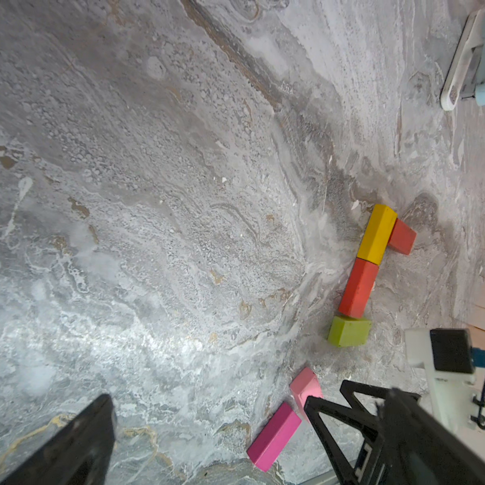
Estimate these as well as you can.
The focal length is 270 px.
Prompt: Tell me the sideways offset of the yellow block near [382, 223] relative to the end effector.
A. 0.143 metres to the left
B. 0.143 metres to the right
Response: B

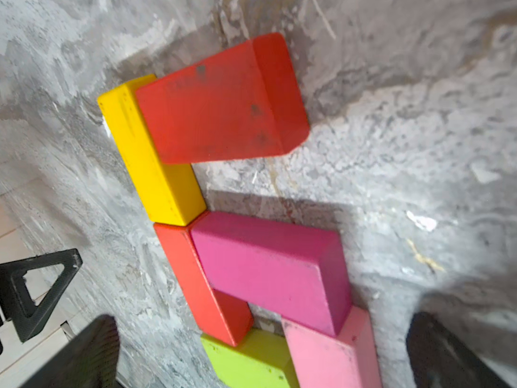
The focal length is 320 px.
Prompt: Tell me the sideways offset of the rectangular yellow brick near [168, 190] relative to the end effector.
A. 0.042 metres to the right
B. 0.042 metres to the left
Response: B

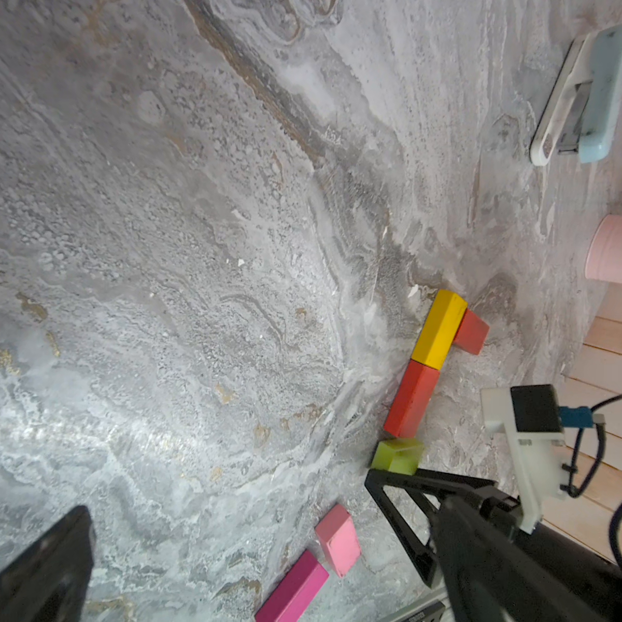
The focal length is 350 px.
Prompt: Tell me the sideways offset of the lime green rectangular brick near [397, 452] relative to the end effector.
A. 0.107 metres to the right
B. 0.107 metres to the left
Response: A

